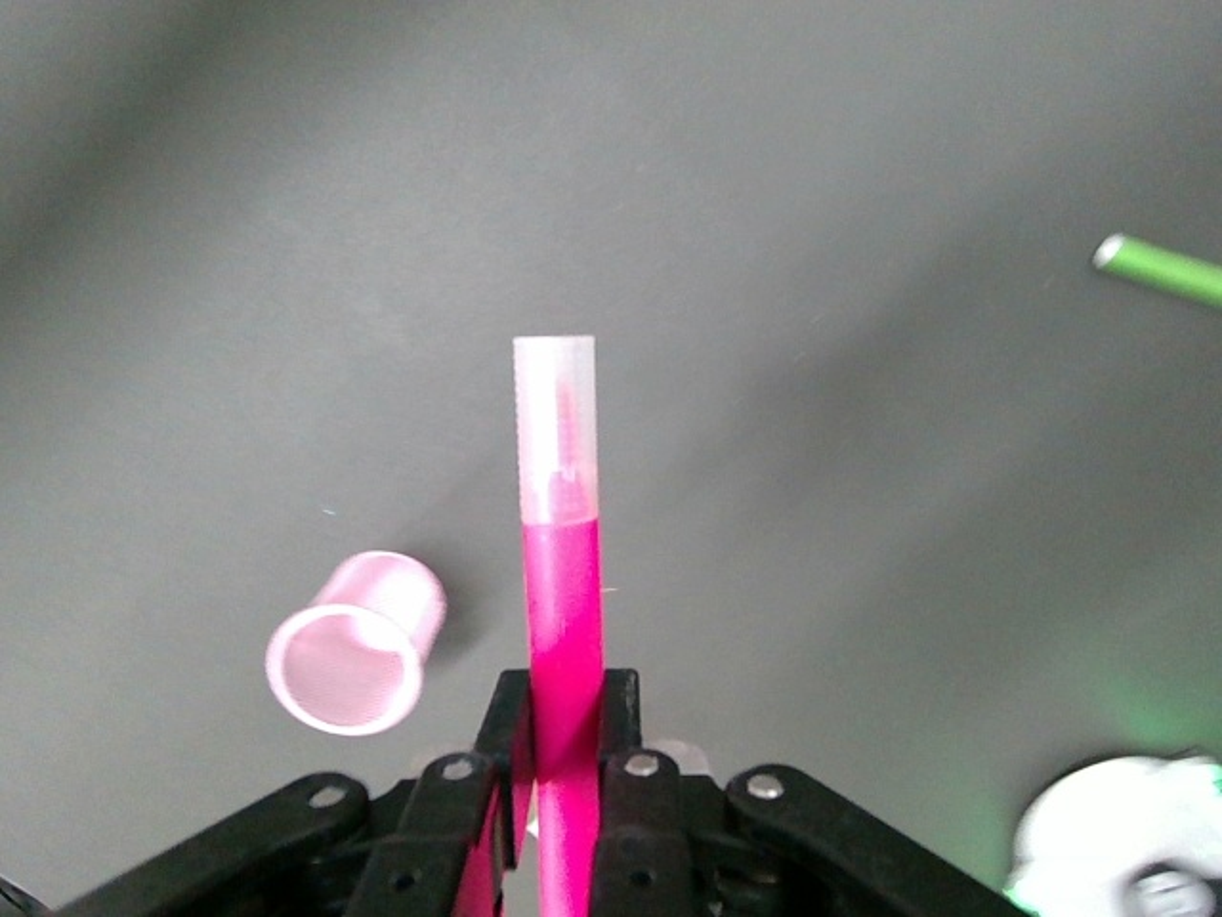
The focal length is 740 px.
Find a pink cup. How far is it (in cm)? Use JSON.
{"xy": [354, 646], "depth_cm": 50.7}
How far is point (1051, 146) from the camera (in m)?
0.474
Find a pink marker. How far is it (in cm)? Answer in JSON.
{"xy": [560, 556], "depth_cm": 14.1}
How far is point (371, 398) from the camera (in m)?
0.508
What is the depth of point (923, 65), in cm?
45.9
